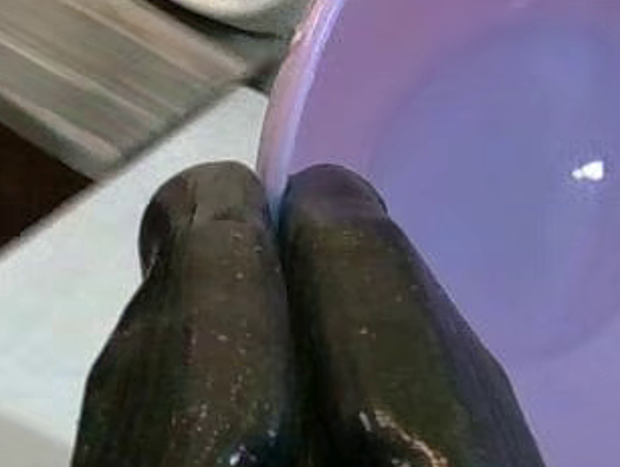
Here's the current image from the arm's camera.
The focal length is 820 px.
* **extra camera distance the spot at pixel <564, 336> compared to the spot at pixel <322, 170>:** 2.6 in
* **extra camera distance the spot at pixel <99, 237> compared to the spot at pixel <231, 213>:** 10.8 in
* **extra camera distance the spot at pixel <162, 9> compared to the spot at pixel <314, 336>:** 28.4 in
* **camera depth of the spot at pixel <410, 146>:** 5.5 in
